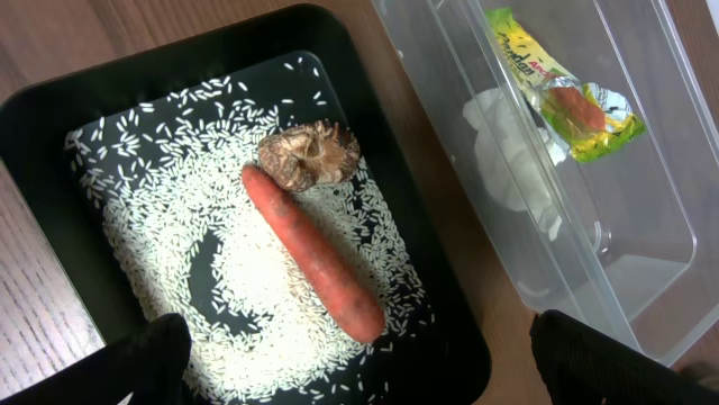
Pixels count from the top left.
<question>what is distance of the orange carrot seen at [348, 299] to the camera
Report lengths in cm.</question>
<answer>approximately 22.3 centimetres</answer>
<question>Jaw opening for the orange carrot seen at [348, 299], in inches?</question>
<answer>approximately 0.9 inches</answer>
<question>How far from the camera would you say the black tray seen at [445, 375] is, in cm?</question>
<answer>approximately 26.4 centimetres</answer>
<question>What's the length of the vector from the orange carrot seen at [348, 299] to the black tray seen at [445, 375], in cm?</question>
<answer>approximately 10.4 centimetres</answer>
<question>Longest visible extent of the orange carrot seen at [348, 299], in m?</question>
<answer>approximately 0.135 metres</answer>
